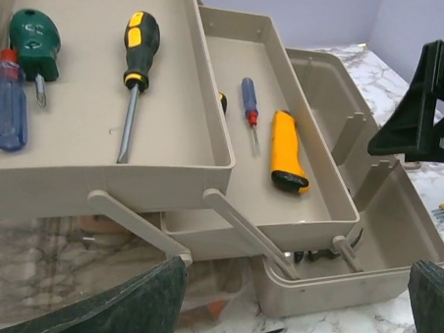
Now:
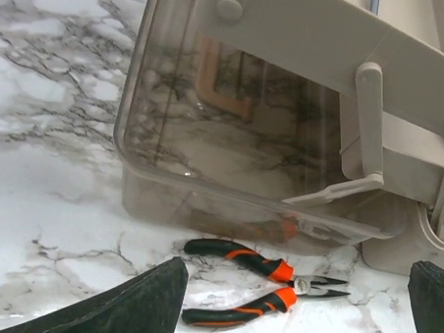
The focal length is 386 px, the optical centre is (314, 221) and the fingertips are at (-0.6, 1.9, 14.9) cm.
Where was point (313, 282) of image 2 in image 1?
out of view
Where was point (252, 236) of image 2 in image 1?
[189, 323]
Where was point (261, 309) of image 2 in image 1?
out of view
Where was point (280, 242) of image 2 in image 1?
[213, 320]
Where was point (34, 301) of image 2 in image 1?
out of view
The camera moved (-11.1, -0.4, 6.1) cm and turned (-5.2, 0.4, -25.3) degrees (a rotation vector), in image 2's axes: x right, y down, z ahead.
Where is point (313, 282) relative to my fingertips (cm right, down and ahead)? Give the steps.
Same point in image 1: out of view, so can't triangulate
Estimated depth: about 35.8 cm
Right of the camera = (x - centre x) * depth / focal length = (313 - 314) * 35.8 / 386 = -0.1 cm
Down from the camera = (y - centre y) * depth / focal length = (282 - 221) * 35.8 / 386 = 5.7 cm
Offset = (right, down, depth) - fingertips = (-0.1, 5.7, 35.8) - (-0.6, 1.9, 14.9) = (0.5, 3.8, 20.9) cm
If I closed now, would that point be between the fingertips? no
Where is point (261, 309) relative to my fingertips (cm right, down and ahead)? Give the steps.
Same point in image 1: out of view, so can't triangulate
Estimated depth: about 31.7 cm
Right of the camera = (x - centre x) * depth / focal length = (261 - 314) * 31.7 / 386 = -4.4 cm
Down from the camera = (y - centre y) * depth / focal length = (309 - 221) * 31.7 / 386 = 7.2 cm
Offset = (right, down, depth) - fingertips = (-4.4, 7.2, 31.7) - (-0.6, 1.9, 14.9) = (-3.8, 5.3, 16.8) cm
If I closed now, would that point be between the fingertips? no
